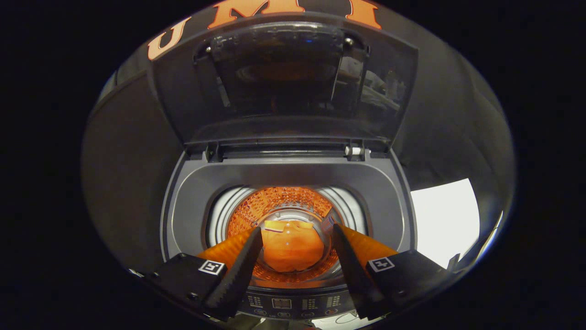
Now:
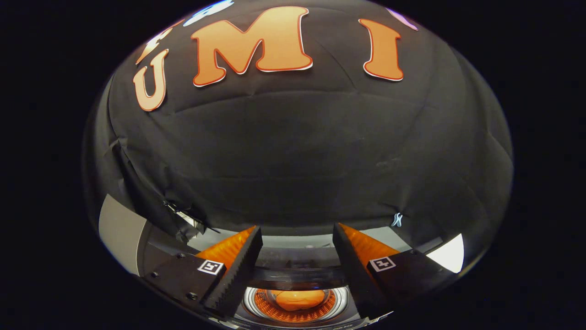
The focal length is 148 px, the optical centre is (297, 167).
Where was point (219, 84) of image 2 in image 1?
[230, 26]
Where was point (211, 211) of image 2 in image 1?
hidden
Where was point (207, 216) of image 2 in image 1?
hidden
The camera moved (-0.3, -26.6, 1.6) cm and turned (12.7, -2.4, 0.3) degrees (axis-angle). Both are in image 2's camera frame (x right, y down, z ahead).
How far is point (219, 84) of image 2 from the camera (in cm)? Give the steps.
Same point in image 1: (230, 26)
Lens distortion: too large to triangulate
Estimated depth: about 34.3 cm
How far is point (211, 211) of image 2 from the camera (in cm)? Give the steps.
Same point in image 1: hidden, so can't triangulate
Estimated depth: about 82.8 cm
